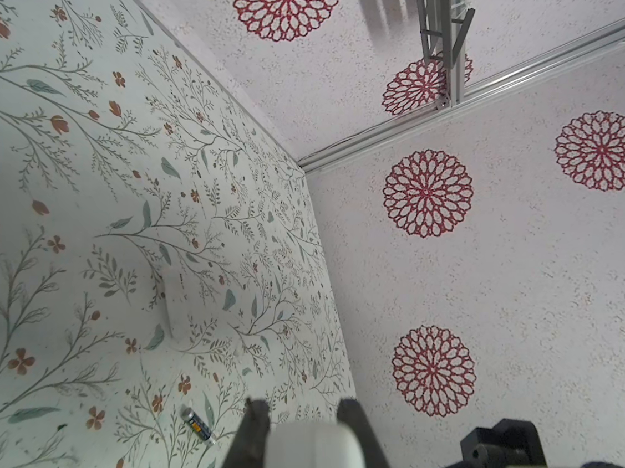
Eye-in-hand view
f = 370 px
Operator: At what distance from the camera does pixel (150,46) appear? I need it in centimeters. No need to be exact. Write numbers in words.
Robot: forty-five centimetres
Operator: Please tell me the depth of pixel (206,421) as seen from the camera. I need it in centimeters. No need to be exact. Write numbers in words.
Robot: thirty-six centimetres
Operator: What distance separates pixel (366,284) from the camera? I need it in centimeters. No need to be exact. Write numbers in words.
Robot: ninety-one centimetres
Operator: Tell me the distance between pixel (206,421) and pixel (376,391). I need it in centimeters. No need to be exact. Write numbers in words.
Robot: fifty-seven centimetres
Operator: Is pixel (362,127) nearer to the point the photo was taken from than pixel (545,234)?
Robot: no
